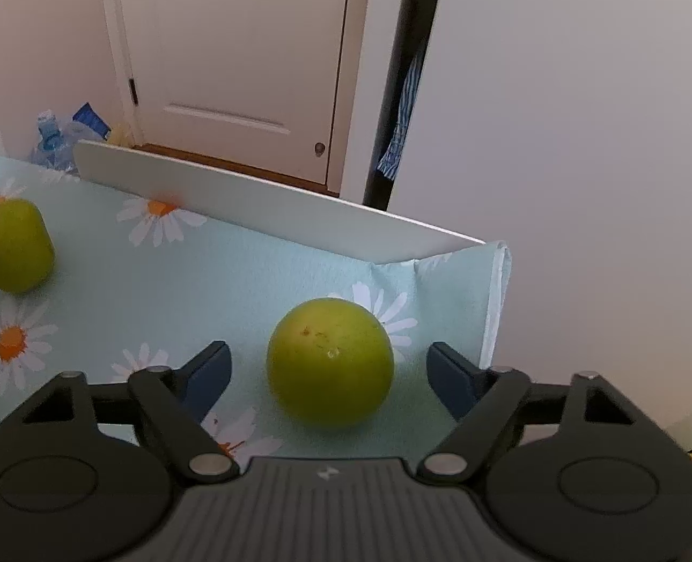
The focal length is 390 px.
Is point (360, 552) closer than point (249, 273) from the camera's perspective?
Yes

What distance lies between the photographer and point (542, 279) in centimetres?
30.5

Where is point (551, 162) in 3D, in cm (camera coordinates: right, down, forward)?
(13.1, -7.2, 22.0)

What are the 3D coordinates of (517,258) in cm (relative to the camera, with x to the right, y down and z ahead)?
(13.5, -1.6, 29.3)

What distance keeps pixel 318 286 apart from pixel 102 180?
0.166 metres

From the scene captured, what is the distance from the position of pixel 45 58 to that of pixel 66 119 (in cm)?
29.1

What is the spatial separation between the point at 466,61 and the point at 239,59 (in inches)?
41.61

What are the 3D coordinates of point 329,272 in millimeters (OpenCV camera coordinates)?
(-9, -5, 217)

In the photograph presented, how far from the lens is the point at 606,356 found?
368mm

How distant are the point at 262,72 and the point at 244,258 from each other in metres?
1.035

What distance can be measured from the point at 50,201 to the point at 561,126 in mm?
339

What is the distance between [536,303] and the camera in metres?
0.332

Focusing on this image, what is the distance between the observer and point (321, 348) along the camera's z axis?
0.140m

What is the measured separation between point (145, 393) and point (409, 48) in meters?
0.214

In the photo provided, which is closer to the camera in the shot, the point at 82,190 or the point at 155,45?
the point at 82,190

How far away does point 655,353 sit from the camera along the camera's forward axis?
1.120 ft

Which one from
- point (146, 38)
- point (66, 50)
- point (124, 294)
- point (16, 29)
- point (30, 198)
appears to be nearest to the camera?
point (124, 294)

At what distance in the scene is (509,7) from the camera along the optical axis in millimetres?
156

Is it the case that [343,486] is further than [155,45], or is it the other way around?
[155,45]

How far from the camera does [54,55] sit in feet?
2.673

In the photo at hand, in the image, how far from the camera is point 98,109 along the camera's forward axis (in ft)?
3.667

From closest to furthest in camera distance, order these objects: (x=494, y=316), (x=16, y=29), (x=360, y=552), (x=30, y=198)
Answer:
(x=360, y=552) → (x=494, y=316) → (x=30, y=198) → (x=16, y=29)

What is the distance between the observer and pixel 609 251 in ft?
0.851
